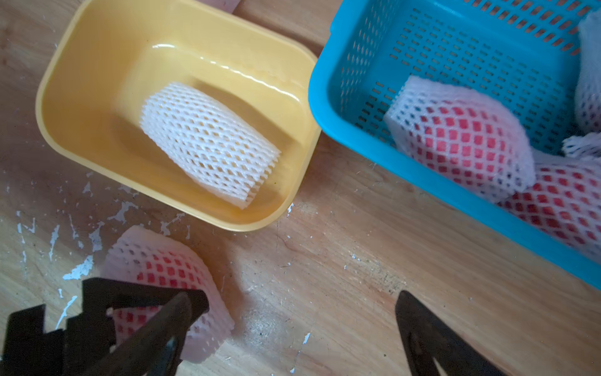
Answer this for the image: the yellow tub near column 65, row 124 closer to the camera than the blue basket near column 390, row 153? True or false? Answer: false
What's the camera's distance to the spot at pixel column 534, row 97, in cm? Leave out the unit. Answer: 24.1
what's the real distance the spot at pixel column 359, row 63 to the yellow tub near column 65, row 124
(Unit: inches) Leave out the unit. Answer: 11.1
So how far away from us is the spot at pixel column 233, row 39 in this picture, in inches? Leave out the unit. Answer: 8.2
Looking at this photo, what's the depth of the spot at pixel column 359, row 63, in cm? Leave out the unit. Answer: 19.9
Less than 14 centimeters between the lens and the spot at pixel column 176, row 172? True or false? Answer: false
